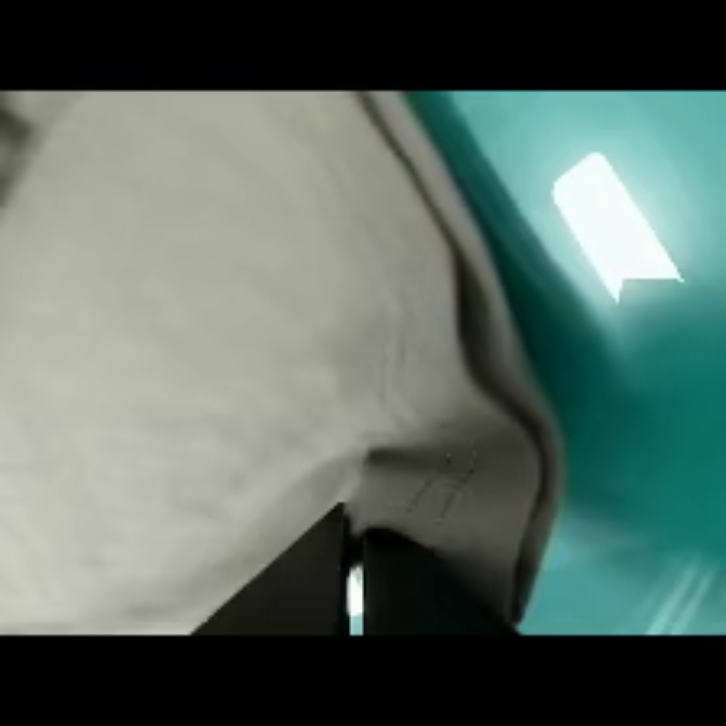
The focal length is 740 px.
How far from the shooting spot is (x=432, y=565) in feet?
0.50

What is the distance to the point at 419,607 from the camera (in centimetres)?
13.4

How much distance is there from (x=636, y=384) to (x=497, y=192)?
49 mm

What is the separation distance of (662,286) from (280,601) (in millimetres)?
94

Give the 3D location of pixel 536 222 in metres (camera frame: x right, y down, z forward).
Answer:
(0.045, -0.037, 0.152)

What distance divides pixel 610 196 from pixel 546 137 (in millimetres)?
17

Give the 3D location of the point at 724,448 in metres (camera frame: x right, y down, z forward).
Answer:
(0.080, 0.009, 0.146)

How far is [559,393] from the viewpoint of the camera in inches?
6.41

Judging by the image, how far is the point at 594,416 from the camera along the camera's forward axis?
0.16 metres

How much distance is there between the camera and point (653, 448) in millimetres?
155

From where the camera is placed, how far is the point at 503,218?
15.5 centimetres

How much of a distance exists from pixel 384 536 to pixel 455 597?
33mm

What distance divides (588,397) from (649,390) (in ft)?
0.04

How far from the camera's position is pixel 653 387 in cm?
15.0

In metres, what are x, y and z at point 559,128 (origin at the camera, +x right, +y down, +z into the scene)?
(0.047, -0.053, 0.143)

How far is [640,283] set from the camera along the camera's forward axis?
5.68 inches

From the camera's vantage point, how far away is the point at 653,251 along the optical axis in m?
0.14
